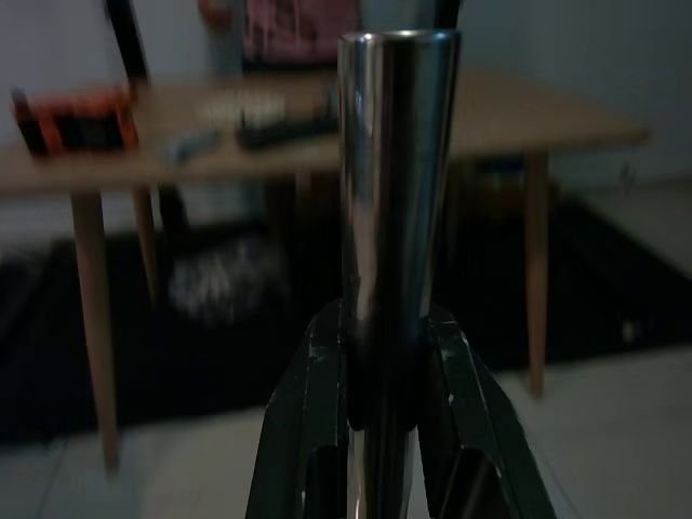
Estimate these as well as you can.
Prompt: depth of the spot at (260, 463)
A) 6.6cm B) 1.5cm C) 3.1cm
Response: A

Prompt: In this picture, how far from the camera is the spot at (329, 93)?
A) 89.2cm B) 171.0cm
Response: A

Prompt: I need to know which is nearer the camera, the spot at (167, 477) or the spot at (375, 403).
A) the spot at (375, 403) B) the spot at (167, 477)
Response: A

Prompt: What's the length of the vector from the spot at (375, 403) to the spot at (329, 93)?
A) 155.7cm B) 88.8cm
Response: B

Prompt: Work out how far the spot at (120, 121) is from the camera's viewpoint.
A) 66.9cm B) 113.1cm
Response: A

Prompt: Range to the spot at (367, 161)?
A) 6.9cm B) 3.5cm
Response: A

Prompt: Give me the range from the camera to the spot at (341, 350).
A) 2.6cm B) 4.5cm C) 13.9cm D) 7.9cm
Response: D

